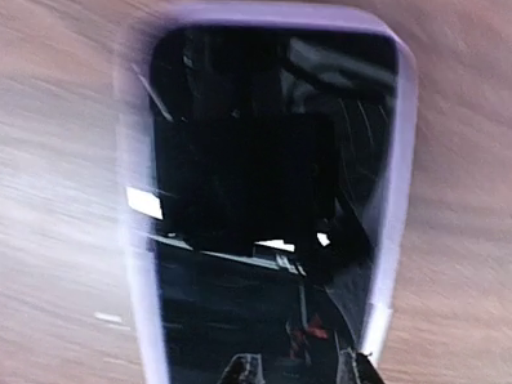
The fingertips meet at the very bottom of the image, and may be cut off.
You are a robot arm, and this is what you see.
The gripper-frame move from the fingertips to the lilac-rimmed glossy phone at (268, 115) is 8 millimeters to the left, 45 millimeters up and 53 millimeters forward.
